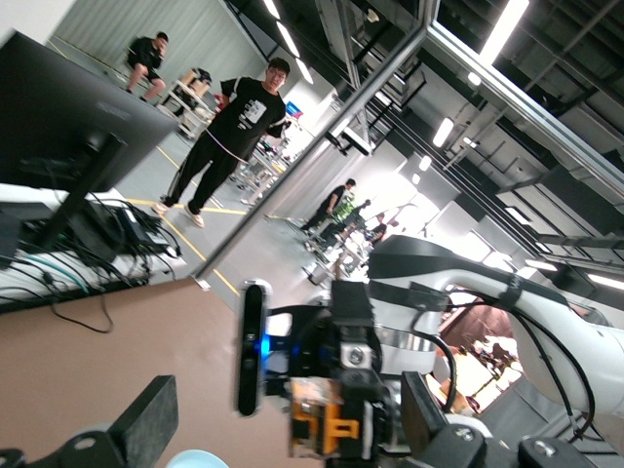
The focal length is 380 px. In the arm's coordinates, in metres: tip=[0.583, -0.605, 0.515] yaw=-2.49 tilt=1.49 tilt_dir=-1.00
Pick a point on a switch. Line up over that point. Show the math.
Switch: at (328, 428)
Where the gripper would land: below the picture
Gap right in the picture ≈ 0.051 m
Gap up in the picture ≈ 0.040 m
Picture right, in the arm's axes = (cos(yaw), sin(yaw)) = (cos(-2.49), sin(-2.49)) = (-0.795, -0.606)
Picture up, in the arm's axes = (-sin(yaw), cos(yaw)) = (0.606, -0.795)
Move = gap right · picture right + gap up · picture up = 0.051 · (-0.795, -0.606) + 0.040 · (0.606, -0.795) = (-0.016, -0.063) m
Goal = tip + move = (0.583, -0.605) + (-0.016, -0.063) = (0.567, -0.668) m
Distance to move = √((-0.016)² + (-0.063)²) = 0.065 m
Lined up already (within 0.02 m)? 0.065 ≥ 0.02, so no
